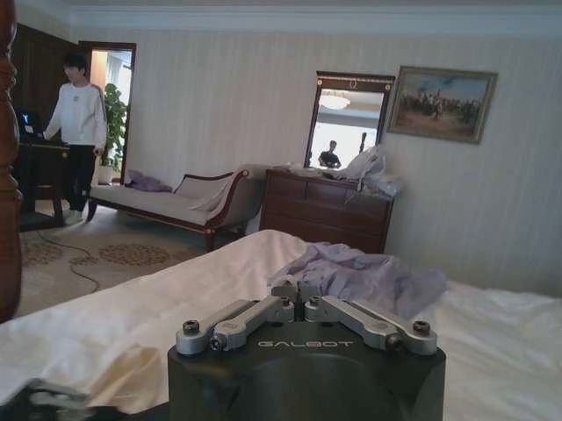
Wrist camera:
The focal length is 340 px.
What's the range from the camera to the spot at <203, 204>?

Roughly 3.2 m from the viewpoint.

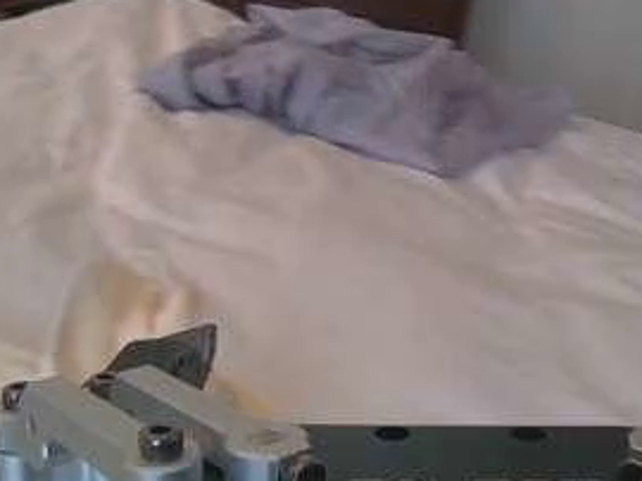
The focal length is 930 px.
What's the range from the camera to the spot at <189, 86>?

Roughly 1.1 m from the viewpoint.

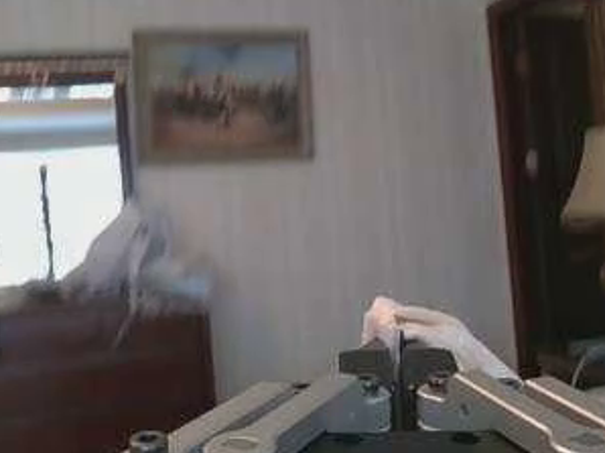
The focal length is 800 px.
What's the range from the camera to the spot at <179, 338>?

Roughly 3.1 m from the viewpoint.

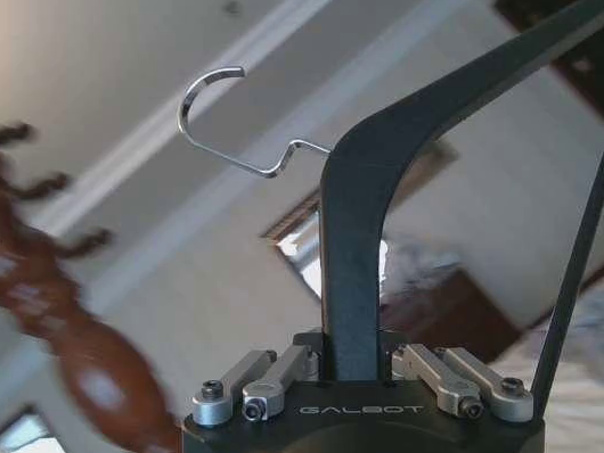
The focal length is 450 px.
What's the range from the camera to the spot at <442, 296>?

Roughly 2.8 m from the viewpoint.

